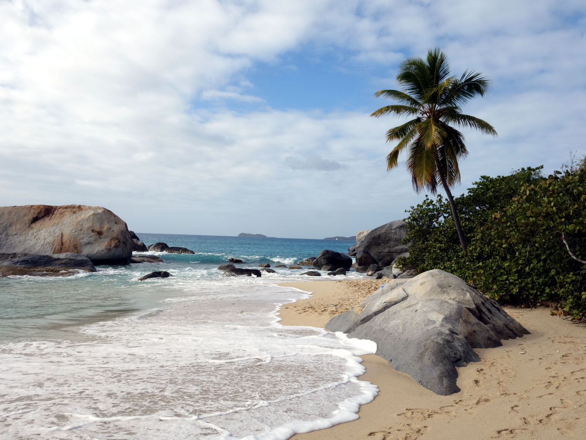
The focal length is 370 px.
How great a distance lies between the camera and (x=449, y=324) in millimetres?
5344

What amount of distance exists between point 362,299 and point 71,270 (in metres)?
15.0

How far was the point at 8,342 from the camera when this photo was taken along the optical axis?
6.09 meters

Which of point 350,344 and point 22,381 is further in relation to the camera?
point 350,344

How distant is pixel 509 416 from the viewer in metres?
3.47

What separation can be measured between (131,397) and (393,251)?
28.0 meters

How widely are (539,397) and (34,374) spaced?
5734 millimetres

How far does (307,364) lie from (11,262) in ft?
62.9

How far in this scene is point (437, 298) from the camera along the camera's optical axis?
6.16 meters

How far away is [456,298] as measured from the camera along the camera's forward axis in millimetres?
6077

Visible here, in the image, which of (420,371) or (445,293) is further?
(445,293)

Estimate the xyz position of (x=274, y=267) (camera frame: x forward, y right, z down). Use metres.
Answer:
(29.82, -1.49, 3.80)

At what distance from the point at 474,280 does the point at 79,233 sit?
70.5 ft

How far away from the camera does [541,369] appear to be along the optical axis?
4554mm

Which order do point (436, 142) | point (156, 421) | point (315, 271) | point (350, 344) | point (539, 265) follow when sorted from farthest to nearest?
point (315, 271), point (436, 142), point (539, 265), point (350, 344), point (156, 421)

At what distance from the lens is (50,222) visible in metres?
22.6

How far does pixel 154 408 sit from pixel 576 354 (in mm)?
5276

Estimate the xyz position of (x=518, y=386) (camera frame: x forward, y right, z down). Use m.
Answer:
(4.13, 2.46, 1.82)

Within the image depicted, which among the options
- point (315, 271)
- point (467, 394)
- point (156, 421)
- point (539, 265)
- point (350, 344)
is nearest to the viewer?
point (156, 421)

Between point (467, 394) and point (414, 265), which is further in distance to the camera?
point (414, 265)

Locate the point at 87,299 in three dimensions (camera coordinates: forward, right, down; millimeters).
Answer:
(11318, -6314, 2437)

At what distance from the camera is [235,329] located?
24.3ft

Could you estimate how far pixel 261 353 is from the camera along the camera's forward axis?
570 centimetres
